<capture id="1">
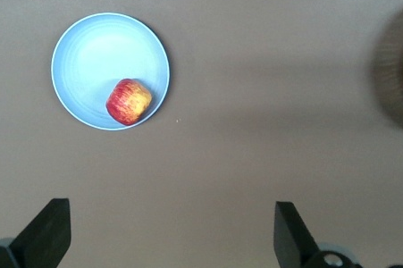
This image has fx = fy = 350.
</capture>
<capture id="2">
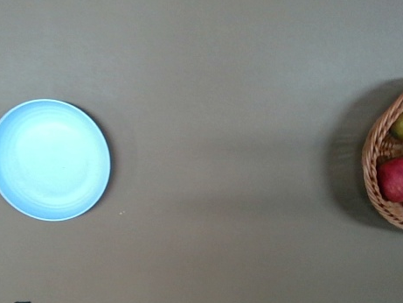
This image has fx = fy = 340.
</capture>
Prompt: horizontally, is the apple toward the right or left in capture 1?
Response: Left.

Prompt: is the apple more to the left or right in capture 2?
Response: Right.

